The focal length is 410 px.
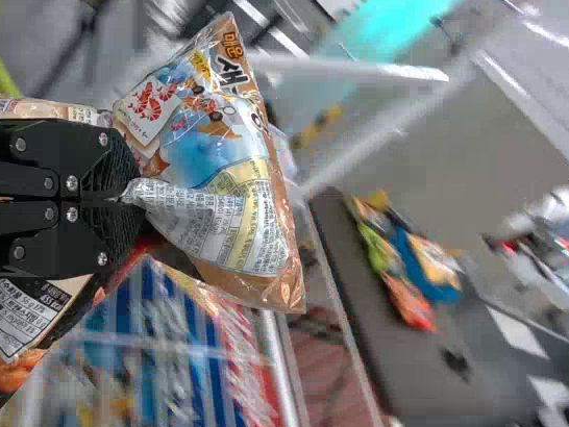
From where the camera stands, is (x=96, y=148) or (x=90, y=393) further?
(x=90, y=393)

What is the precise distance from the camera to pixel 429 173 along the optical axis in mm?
1720

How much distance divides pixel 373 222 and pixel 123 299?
1108 millimetres

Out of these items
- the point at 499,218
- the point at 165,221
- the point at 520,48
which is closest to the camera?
the point at 165,221

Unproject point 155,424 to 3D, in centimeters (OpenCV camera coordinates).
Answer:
(-12.1, 19.9, 39.2)

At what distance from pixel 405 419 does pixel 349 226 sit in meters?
0.601

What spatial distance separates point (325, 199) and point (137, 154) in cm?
121.7

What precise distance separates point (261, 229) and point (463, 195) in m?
1.841

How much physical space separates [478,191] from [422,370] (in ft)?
3.156

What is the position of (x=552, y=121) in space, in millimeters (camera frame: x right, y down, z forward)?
(226, -78, 343)

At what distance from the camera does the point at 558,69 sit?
354mm

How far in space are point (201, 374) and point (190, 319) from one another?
58mm

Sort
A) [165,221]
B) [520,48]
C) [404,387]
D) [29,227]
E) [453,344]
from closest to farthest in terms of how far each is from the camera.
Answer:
[29,227], [165,221], [520,48], [404,387], [453,344]

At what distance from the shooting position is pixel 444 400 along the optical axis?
3.680 ft

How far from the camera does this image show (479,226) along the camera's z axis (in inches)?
76.63

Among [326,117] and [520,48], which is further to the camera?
[326,117]

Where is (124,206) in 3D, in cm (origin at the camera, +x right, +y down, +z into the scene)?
(-5.6, -0.2, 14.4)

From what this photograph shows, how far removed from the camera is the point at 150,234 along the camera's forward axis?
160mm

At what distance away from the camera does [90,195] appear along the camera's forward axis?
0.131 meters

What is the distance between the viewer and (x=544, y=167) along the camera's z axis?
1688 millimetres

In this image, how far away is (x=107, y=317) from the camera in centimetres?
45.6

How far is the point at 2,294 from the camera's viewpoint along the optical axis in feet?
0.402
